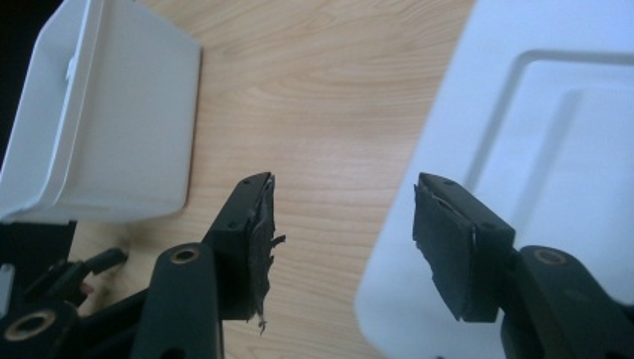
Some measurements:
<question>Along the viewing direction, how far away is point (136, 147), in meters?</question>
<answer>0.305 m</answer>
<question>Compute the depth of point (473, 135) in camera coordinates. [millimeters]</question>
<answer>168 mm</answer>
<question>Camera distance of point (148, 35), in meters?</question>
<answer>0.336 m</answer>
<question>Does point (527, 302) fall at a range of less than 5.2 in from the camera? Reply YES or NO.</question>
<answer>YES</answer>
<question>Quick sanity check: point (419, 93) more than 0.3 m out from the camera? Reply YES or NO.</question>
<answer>NO</answer>
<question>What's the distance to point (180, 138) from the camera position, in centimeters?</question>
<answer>34.6 cm</answer>
